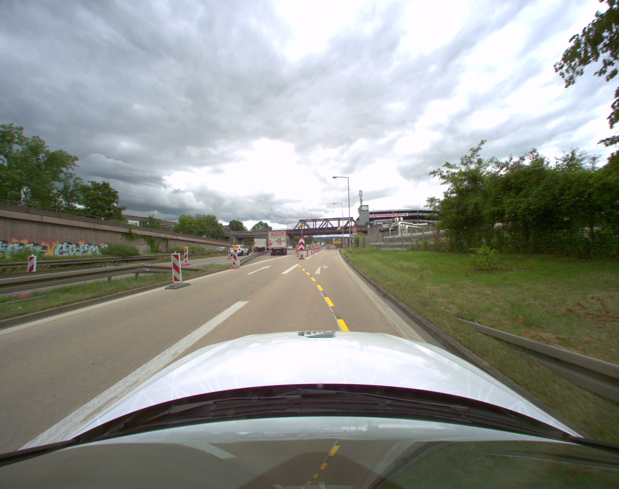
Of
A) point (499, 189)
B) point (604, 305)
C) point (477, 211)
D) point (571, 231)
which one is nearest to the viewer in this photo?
point (604, 305)

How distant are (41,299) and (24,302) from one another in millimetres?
297

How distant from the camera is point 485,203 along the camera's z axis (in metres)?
12.8

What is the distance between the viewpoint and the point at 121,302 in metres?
6.26

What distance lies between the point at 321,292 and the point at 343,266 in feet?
28.1

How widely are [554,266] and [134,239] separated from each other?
1727 inches

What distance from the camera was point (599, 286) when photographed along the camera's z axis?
5483 millimetres

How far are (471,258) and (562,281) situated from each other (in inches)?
183

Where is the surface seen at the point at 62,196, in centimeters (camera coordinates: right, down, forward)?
(-4293, -790, 3957)

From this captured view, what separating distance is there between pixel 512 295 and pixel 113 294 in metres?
10.6

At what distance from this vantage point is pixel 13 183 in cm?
3289

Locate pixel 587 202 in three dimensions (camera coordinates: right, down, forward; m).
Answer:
(9.85, -1.44, 8.33)

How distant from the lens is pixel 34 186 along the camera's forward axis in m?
33.9

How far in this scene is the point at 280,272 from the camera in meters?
12.8

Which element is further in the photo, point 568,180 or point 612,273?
point 568,180

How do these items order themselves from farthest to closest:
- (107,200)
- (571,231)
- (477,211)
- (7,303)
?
(107,200) → (477,211) → (571,231) → (7,303)

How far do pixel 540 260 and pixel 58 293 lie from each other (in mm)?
16495

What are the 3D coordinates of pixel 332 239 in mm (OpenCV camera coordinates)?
(6039, -1293, 74654)

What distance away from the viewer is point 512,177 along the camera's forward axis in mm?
10628

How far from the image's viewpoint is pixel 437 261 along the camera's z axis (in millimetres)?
12894

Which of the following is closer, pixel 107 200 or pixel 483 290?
pixel 483 290

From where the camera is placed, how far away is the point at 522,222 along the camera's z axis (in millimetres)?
11145

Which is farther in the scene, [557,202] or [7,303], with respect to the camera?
[557,202]
